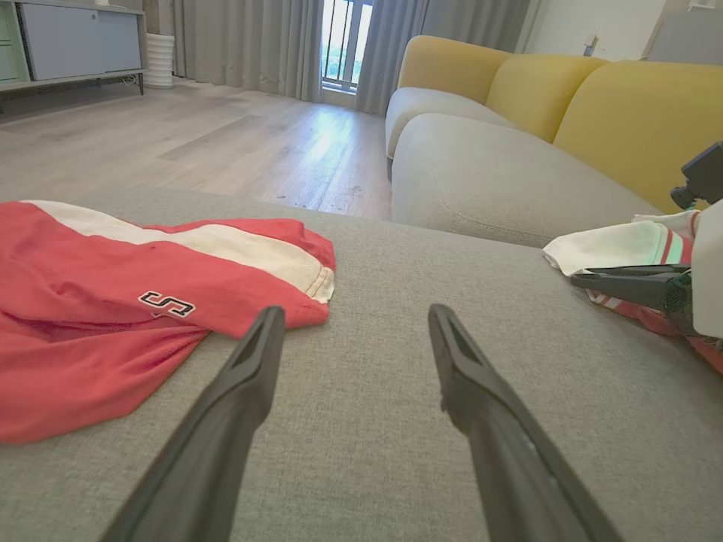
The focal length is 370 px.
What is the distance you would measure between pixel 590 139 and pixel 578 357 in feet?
4.275

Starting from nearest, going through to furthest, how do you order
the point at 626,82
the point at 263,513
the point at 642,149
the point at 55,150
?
the point at 263,513 < the point at 642,149 < the point at 626,82 < the point at 55,150

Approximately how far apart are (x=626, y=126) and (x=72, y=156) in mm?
1928

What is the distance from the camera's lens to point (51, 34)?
1.675m

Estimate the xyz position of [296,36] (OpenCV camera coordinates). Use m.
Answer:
(-0.563, -2.036, 3.234)

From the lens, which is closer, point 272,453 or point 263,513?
point 263,513

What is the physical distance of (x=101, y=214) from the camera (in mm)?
278

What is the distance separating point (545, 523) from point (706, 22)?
6.238 ft

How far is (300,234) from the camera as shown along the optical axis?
28.2 centimetres

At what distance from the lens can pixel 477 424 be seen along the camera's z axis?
73 millimetres

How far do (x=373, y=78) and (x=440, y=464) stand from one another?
3655 mm

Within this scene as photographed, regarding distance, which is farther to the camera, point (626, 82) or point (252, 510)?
point (626, 82)

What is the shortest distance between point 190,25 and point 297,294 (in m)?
3.937

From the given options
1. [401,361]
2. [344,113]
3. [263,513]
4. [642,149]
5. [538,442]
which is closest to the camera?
[538,442]

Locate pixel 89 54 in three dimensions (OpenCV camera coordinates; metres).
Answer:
(-1.467, -1.175, 1.949)

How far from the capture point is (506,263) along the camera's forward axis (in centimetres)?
36.6

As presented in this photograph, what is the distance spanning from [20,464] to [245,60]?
12.672 feet

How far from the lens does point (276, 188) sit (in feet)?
4.832

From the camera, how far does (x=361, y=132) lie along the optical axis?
2.651 meters

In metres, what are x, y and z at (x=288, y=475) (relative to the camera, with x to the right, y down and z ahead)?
(-0.031, 0.089, 0.154)

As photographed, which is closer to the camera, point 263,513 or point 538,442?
point 538,442

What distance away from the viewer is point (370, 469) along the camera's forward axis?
0.533 ft

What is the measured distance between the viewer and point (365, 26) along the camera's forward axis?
3.254 m
